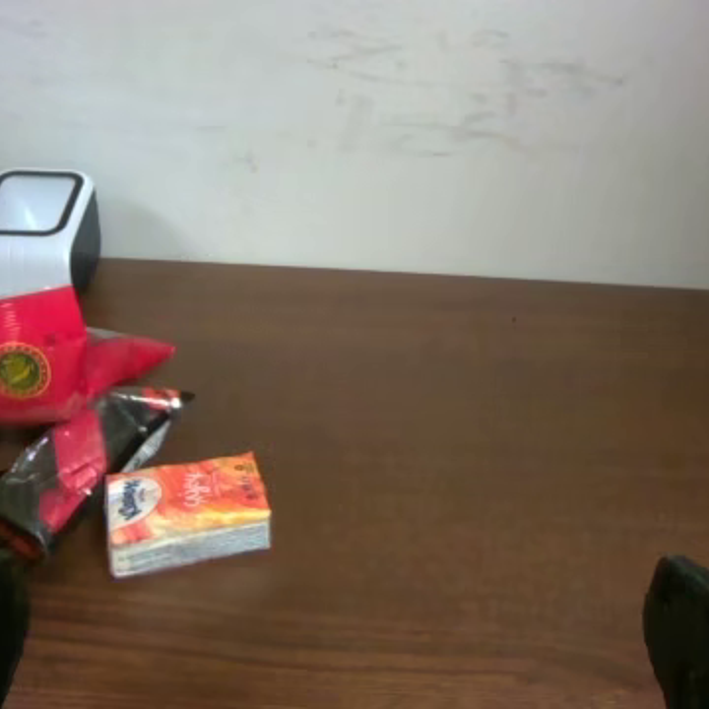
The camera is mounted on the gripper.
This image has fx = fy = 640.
Would the red snack packet at (8, 357) be in the half of this photo touching the neighbouring image if the neighbour went on the right?
(A) no (B) yes
-> (A) no
Is a leftward sweep from the image centre the one that risks meeting the red snack packet at (8, 357)?
(A) no (B) yes
-> (B) yes
